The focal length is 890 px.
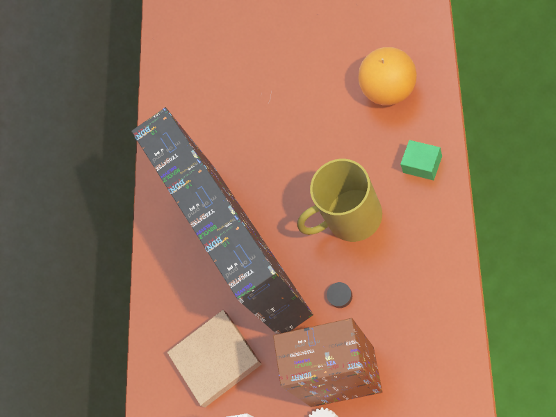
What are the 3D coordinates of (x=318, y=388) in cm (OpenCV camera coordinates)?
(4.9, 21.8, 107.1)

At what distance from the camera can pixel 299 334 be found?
1.042 m

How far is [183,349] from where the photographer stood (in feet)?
4.018

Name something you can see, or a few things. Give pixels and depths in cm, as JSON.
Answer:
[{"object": "box", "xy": [327, 363], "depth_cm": 102.2}, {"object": "mug", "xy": [342, 196], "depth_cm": 126.3}, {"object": "cap", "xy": [339, 295], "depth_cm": 120.5}]

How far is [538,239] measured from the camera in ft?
6.712

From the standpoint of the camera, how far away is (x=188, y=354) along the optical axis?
122.0 cm

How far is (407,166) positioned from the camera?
1225mm

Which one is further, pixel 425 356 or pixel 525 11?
pixel 525 11

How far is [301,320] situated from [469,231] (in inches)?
10.14

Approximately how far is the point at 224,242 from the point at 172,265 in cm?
25.3

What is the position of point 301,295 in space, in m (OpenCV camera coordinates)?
(0.032, 0.120, 1.231)

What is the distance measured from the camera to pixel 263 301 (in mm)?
1082

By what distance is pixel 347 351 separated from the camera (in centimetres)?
102.0

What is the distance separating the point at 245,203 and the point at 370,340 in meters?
0.277

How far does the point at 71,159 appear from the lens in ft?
5.146

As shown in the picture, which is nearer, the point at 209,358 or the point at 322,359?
the point at 322,359

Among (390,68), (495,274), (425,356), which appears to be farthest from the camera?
(495,274)

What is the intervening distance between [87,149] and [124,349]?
387 millimetres
